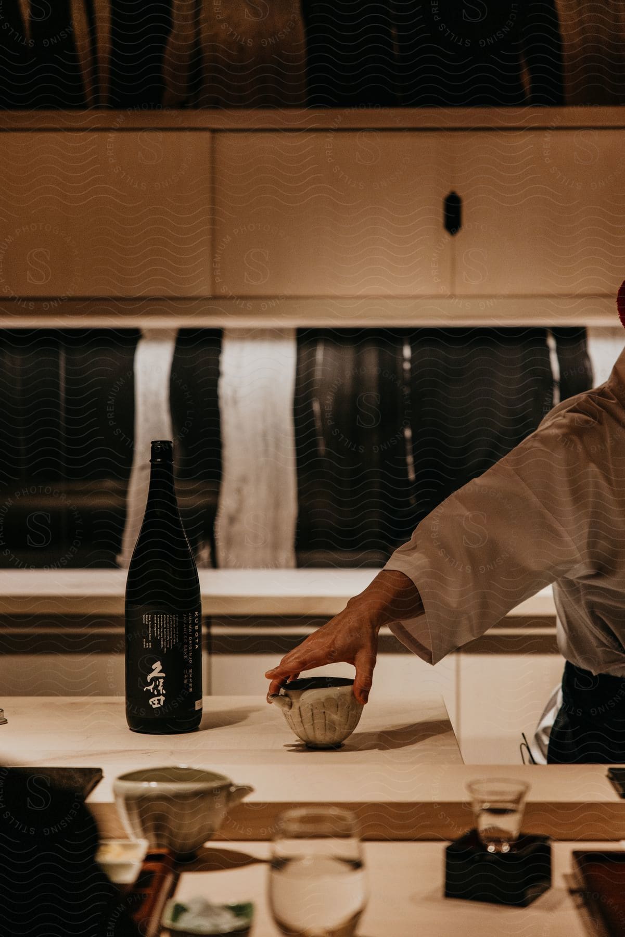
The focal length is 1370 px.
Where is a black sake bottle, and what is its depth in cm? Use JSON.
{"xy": [162, 615], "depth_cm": 187.1}
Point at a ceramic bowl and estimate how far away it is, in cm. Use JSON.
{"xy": [174, 806], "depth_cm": 142.1}
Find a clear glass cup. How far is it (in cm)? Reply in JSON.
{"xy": [498, 810], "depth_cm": 144.4}
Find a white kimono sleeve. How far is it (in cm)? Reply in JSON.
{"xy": [489, 547], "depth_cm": 173.1}
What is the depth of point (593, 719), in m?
2.05
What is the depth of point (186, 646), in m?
1.86
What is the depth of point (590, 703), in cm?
205.1
